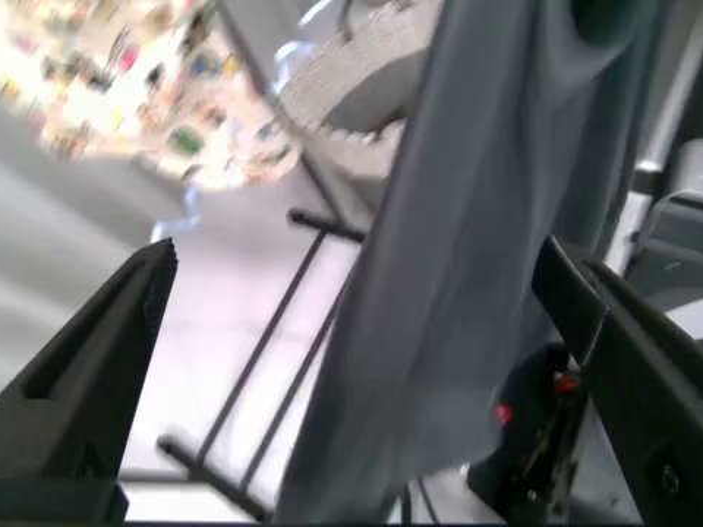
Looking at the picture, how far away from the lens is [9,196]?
1.06 meters

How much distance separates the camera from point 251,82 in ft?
1.88

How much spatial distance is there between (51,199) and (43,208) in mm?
30

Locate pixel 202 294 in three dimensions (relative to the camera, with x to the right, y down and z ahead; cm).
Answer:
(-43.4, 9.4, 136.3)

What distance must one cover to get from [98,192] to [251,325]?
56.0cm

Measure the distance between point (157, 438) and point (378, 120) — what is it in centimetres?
99.9

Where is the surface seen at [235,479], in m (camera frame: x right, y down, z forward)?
(-0.277, 0.516, 1.106)

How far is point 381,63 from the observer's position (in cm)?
108.5

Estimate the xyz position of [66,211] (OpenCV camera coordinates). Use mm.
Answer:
(-745, -136, 1188)

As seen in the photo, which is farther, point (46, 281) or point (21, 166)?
point (46, 281)

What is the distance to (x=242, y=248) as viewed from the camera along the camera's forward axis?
1.40 metres

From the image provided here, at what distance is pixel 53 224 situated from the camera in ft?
3.86

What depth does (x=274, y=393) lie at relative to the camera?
1.18m

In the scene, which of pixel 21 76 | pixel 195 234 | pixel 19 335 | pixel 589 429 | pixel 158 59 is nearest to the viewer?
pixel 589 429

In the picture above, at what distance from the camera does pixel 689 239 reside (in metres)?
0.38

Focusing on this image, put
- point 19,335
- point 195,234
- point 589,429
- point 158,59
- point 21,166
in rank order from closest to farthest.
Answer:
1. point 589,429
2. point 158,59
3. point 21,166
4. point 19,335
5. point 195,234

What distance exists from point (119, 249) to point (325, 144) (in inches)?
31.65

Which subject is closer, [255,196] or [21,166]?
[21,166]

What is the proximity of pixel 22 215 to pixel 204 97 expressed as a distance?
811mm

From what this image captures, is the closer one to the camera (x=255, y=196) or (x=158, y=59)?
(x=158, y=59)

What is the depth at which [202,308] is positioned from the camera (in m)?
1.34

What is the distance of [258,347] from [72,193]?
0.63m

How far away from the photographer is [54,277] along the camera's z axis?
48.22 inches
